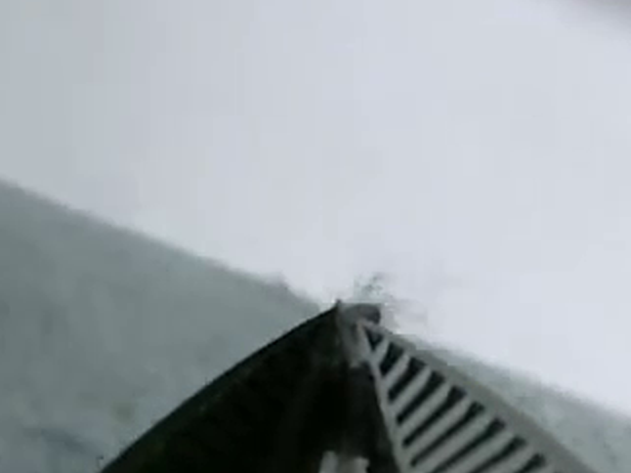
> At what distance from the camera does the spot at (612, 133) appear?
A: 0.668 m B: 0.443 m C: 0.294 m D: 1.005 m
B
> I want to know how far the spot at (588, 382) is from the camera.
A: 0.289 m B: 0.492 m
B
> If I'm looking through this camera, how far away is the spot at (618, 468)?
A: 0.426 m B: 0.208 m
A
> In this picture, how far from the camera is the spot at (221, 163)?
A: 0.714 m B: 1.646 m C: 1.084 m D: 0.470 m
D
